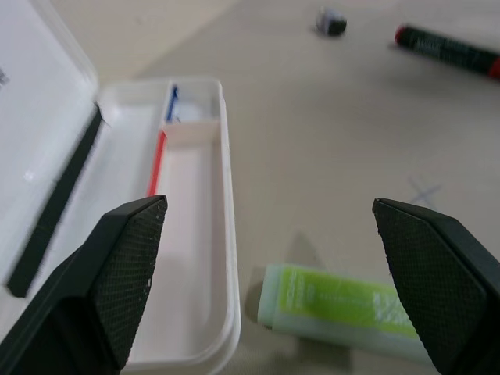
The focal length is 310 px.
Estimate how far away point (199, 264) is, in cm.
13.0
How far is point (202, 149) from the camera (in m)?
0.182
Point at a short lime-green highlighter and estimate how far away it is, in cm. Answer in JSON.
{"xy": [344, 312], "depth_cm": 11.3}
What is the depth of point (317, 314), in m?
0.113
